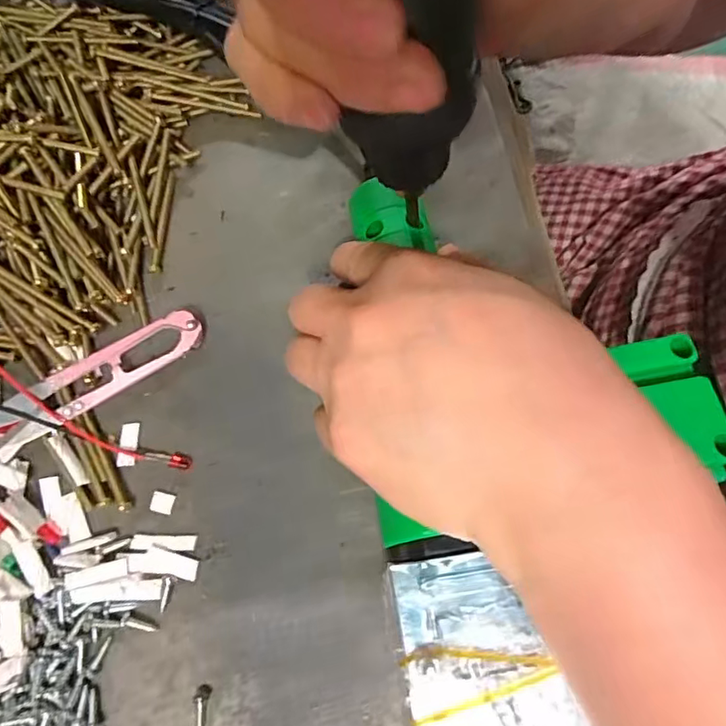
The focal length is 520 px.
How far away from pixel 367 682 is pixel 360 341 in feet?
0.43

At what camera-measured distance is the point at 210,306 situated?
0.792 feet

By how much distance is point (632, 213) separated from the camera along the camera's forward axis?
372 mm

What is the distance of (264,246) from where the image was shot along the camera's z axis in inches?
9.68

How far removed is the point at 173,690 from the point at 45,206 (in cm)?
21.1

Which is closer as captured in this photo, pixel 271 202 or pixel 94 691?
pixel 94 691

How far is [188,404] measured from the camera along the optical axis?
22.9 centimetres

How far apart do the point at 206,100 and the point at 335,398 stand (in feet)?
0.66

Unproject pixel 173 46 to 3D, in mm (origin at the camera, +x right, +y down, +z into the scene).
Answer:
(-104, -173, 278)

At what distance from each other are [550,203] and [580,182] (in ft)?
0.10

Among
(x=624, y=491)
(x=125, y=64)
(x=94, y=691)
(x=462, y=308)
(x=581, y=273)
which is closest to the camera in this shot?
(x=624, y=491)

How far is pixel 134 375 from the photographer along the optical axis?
22.6 cm

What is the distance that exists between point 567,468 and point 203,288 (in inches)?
7.15

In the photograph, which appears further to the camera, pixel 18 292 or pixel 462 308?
pixel 18 292

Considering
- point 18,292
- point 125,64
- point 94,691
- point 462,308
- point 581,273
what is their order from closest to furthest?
point 462,308, point 94,691, point 18,292, point 125,64, point 581,273

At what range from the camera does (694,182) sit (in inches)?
14.14

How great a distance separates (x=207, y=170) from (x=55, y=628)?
0.700 ft

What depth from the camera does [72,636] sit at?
19.7 cm

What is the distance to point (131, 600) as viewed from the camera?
20.1 centimetres

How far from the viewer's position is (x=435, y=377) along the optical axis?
14.1 cm

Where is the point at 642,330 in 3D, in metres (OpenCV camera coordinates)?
(0.147, -0.018, 0.281)

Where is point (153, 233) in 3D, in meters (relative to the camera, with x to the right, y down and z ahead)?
(-0.101, -0.062, 0.246)
